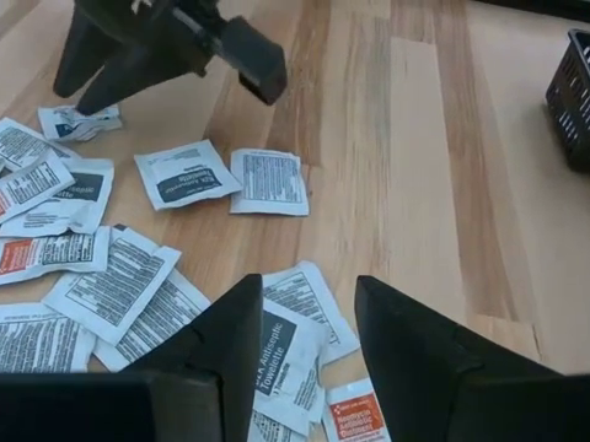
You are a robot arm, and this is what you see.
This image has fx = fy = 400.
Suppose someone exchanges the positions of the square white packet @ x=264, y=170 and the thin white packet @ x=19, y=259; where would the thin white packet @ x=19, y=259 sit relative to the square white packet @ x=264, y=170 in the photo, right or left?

right

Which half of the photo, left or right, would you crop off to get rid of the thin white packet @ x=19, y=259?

left

